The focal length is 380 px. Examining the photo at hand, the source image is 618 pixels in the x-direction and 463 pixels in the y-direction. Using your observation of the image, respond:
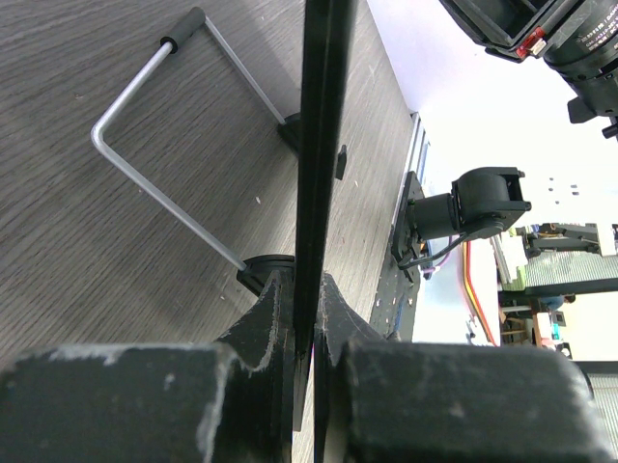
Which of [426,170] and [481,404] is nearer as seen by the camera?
[481,404]

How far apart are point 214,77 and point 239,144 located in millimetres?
48

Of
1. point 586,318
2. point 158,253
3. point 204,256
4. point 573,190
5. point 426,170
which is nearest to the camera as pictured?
point 158,253

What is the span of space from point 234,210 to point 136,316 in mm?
97

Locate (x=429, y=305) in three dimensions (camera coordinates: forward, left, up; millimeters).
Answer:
(582, -183, -110)

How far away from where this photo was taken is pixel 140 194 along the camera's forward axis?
0.20 metres

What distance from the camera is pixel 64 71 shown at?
0.567ft

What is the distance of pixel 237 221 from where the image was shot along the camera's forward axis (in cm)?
25.3

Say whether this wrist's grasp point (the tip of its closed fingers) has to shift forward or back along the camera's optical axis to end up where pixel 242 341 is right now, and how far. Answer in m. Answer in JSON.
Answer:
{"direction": "back", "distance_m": 0.071}

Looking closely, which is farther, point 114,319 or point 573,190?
point 573,190

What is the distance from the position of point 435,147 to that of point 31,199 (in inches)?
30.64

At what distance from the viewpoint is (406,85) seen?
73.2cm

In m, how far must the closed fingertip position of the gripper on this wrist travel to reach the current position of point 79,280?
0.10

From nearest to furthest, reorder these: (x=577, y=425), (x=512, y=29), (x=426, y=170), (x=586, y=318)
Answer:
(x=577, y=425) < (x=512, y=29) < (x=426, y=170) < (x=586, y=318)

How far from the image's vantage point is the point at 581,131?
2.326 ft

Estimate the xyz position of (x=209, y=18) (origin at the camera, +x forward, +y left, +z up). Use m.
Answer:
(0.268, 0.072, 0.154)

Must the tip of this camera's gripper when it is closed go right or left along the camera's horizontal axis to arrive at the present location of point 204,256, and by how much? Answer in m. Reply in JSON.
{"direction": "left", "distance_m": 0.059}

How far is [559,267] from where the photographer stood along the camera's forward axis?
443.2cm

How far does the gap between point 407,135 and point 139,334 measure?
1.970 ft

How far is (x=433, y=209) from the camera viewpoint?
531mm

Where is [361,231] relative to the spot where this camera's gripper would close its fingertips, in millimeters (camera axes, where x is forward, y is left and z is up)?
(276, -61, 21)

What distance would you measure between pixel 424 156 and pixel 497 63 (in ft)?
0.66

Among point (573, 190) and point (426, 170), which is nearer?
point (573, 190)

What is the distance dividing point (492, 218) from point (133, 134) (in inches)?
16.86

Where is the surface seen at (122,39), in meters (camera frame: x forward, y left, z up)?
(0.203, 0.102, 0.106)

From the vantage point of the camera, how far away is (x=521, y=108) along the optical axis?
2.326ft

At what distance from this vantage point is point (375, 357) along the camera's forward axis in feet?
0.11
